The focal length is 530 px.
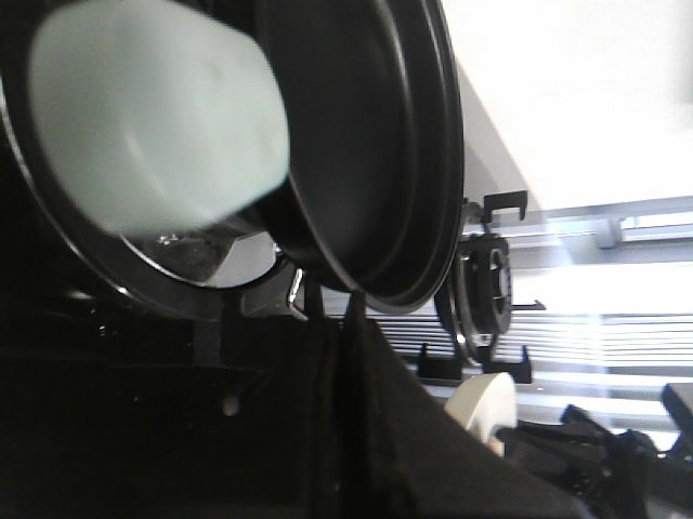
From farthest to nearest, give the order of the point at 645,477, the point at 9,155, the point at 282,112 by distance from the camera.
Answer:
the point at 645,477 → the point at 9,155 → the point at 282,112

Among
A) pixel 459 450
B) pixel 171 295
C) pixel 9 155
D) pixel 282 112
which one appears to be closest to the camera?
pixel 459 450

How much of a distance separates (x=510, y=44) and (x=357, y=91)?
44.0 cm

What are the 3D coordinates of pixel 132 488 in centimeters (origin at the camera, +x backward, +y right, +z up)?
(-5.1, -2.0, -2.4)

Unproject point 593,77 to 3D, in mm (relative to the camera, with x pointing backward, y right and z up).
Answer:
(-677, 311, 200)

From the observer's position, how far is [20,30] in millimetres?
154

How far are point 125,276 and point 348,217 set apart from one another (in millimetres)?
95

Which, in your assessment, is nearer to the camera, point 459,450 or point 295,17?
point 459,450

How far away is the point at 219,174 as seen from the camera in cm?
8.5

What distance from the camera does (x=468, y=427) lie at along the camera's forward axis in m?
0.30

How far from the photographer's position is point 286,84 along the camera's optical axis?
0.20 m

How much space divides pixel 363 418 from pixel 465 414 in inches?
9.61

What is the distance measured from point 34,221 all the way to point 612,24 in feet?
1.97

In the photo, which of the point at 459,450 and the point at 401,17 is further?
the point at 401,17

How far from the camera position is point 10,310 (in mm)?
157

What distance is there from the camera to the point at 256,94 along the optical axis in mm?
96

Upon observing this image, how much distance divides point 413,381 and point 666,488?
391 millimetres

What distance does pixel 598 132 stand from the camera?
82.5 cm

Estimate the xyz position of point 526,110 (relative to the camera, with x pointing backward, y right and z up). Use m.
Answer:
(-0.775, 0.260, 0.181)

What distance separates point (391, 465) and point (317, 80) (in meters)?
0.19

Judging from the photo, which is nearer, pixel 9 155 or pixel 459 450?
pixel 459 450

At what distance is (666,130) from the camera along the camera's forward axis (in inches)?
31.45

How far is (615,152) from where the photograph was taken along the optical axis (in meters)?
0.90
